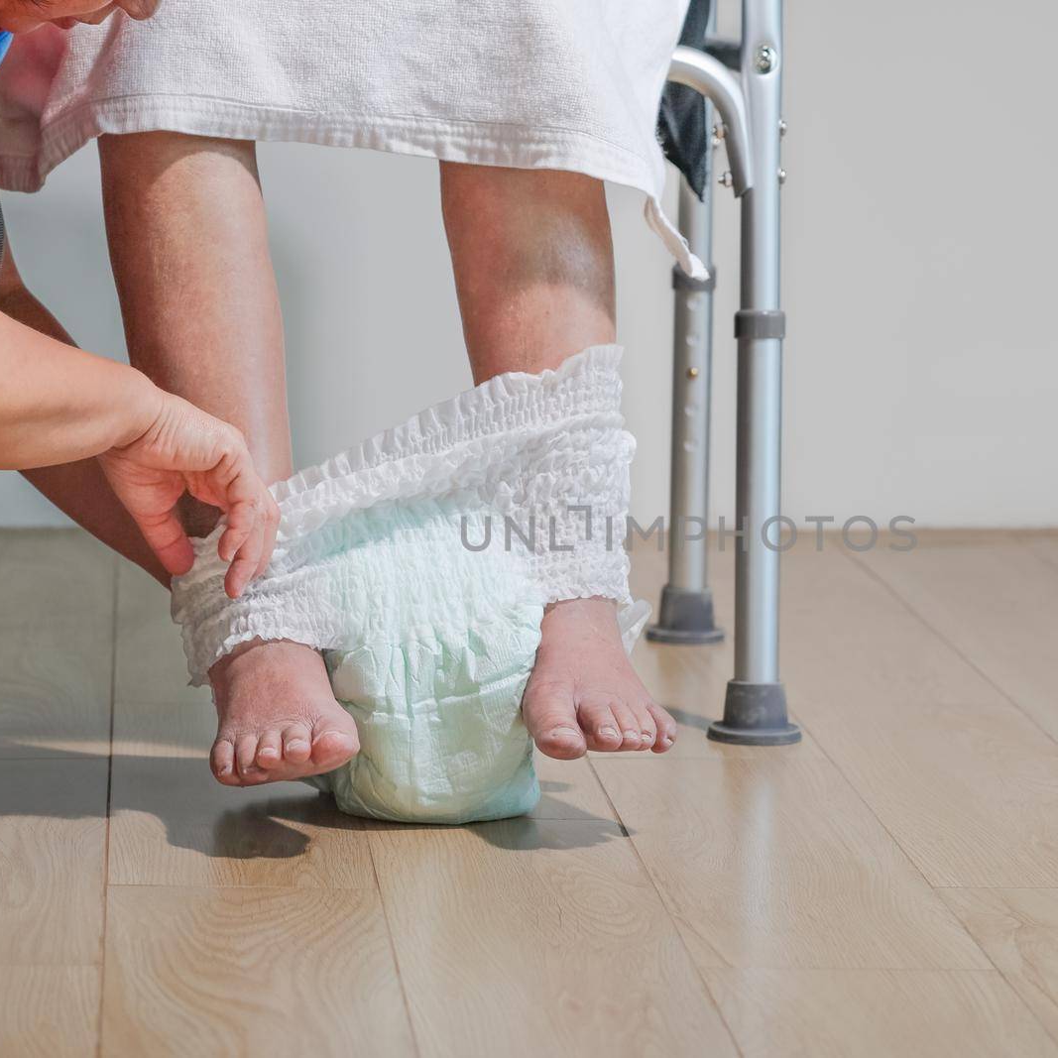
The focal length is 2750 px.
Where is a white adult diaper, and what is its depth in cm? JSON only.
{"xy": [439, 584], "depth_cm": 193.2}
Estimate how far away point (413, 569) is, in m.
1.935
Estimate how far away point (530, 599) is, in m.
1.967
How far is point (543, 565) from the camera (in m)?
1.984
